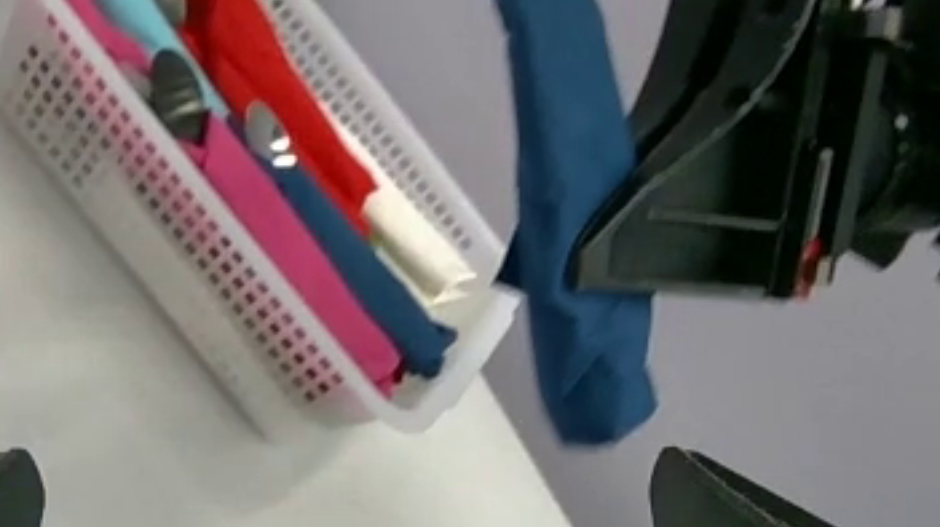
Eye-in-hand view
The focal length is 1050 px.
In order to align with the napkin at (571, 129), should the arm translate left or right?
Right.
